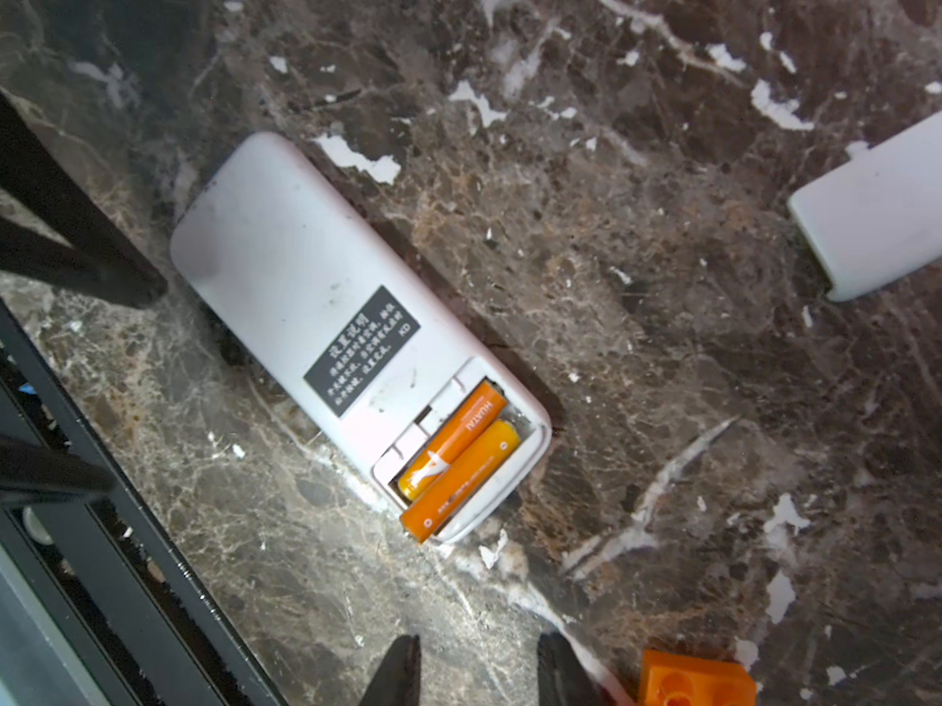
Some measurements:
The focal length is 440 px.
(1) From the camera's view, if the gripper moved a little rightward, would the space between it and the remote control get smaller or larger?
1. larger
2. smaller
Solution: 1
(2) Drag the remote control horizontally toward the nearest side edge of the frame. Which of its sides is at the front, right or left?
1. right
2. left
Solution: 2
